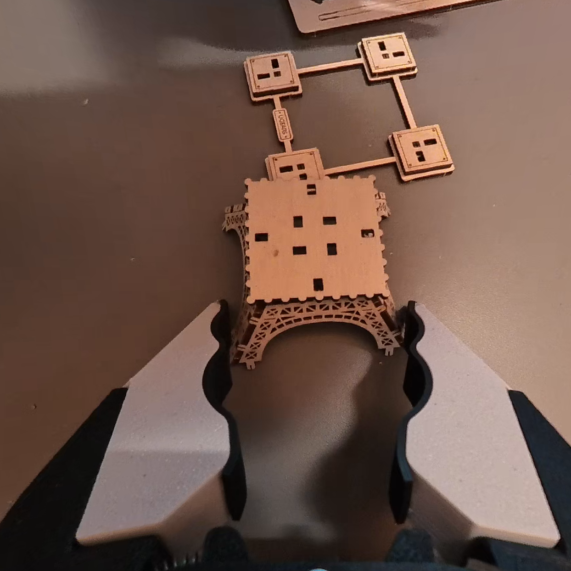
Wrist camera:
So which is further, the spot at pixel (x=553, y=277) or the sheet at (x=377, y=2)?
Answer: the sheet at (x=377, y=2)
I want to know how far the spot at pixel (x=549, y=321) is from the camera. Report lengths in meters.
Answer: about 0.142 m
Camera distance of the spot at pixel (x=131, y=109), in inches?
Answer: about 7.9 in
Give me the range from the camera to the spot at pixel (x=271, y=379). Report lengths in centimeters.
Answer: about 14.3 cm
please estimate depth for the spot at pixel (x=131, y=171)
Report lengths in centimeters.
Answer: about 18.7 cm
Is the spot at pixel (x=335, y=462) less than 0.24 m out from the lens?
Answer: yes
